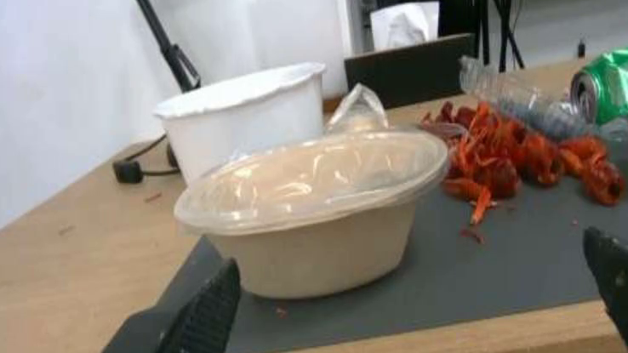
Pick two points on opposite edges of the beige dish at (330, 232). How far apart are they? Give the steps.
True size ~ 13.5 cm
Opposite edges: (296, 143), (352, 287)
Size in pixels = sqrt((352 - 296)**2 + (287 - 143)**2) = 155 px
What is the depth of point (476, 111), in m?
0.538
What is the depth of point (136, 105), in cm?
85.3
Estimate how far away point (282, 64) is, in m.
0.803
